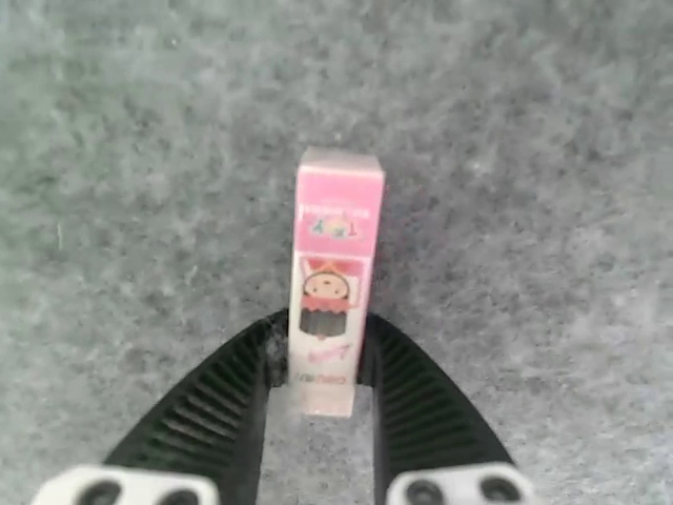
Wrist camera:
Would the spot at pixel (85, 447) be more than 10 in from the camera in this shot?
no
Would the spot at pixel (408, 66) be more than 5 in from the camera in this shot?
no
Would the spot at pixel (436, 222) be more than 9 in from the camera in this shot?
no
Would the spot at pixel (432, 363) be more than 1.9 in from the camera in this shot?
yes
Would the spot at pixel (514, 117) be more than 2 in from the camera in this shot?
yes
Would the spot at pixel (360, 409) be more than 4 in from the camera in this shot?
yes
